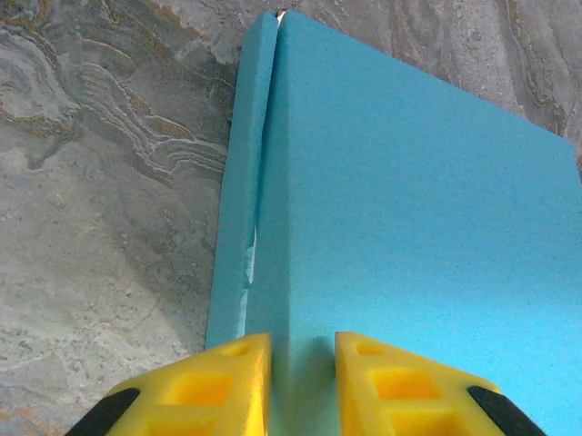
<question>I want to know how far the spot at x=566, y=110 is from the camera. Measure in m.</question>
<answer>Approx. 0.279 meters.</answer>
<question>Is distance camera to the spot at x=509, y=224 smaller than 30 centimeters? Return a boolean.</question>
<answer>True</answer>
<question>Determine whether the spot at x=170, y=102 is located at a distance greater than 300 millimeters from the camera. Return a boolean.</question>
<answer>False</answer>
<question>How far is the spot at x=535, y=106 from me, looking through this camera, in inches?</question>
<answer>Approx. 10.0 inches.</answer>
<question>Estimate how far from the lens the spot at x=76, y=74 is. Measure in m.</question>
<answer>Approx. 0.110 meters.</answer>
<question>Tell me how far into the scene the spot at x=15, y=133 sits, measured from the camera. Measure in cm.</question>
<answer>Approx. 10.3 centimeters.</answer>
